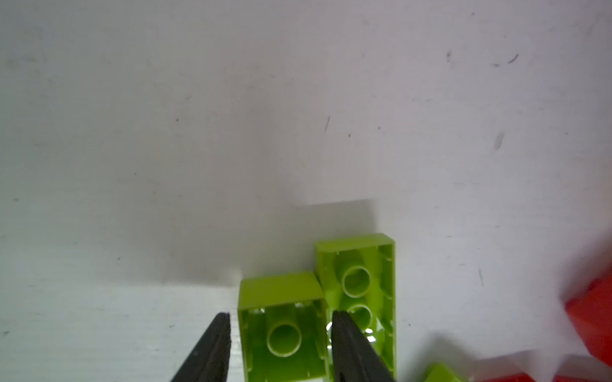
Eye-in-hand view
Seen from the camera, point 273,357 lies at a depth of 9.9 centimeters.
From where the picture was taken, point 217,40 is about 9.3 centimeters away.
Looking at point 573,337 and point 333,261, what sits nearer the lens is point 333,261.
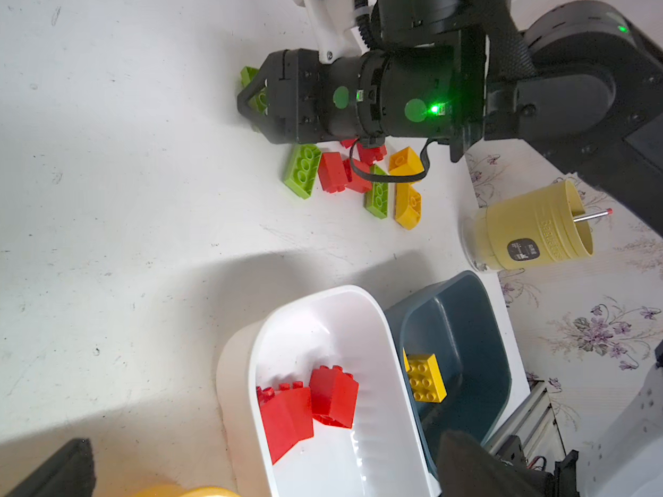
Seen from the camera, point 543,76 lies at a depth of 21.9 centimeters.
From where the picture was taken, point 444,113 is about 25.6 centimeters away.
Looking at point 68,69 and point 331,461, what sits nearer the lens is point 68,69.
